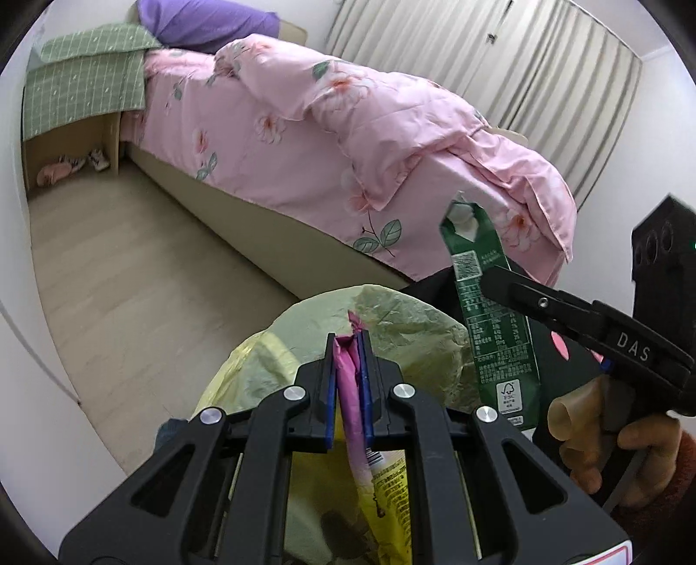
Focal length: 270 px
the surface at (385, 173) compared to the surface at (348, 111), nearer	the surface at (348, 111)
distance to the surface at (465, 99) minus distance to the surface at (193, 269)	36.2 inches
3D dist the surface at (465, 99) to the surface at (144, 425)	103.8 inches
distance camera to the surface at (144, 425)	15.6 inches
the surface at (192, 138) camera range	28.2 inches
the surface at (467, 171) camera range	18.2 inches
